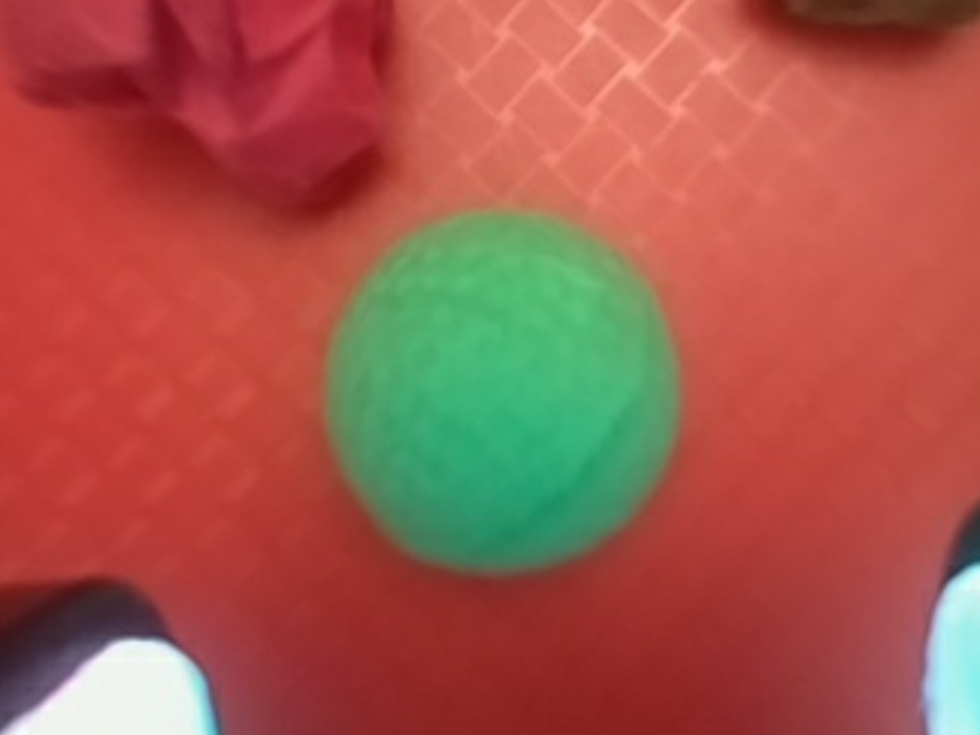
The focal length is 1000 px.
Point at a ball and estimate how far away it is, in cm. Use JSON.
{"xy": [506, 394], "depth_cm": 9.8}
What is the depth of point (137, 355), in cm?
13.5
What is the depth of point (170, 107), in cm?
10.2
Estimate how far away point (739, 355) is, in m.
0.136
